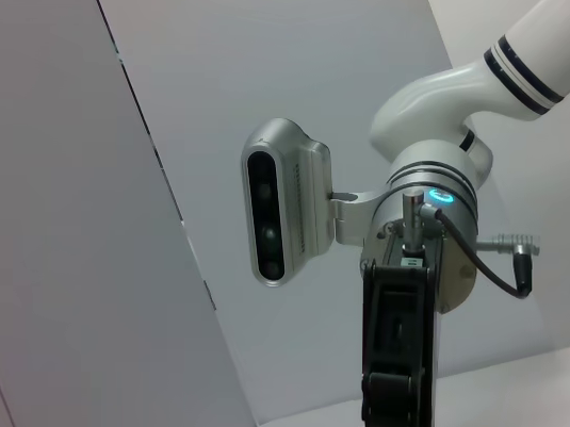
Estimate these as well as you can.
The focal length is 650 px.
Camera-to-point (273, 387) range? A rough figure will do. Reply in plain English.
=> I'd say 909 mm.
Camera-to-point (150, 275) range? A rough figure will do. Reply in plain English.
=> I'd say 789 mm.
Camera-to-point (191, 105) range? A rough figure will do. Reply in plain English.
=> I'd say 880 mm.
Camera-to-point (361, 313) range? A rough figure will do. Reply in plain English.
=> I'd say 861 mm.
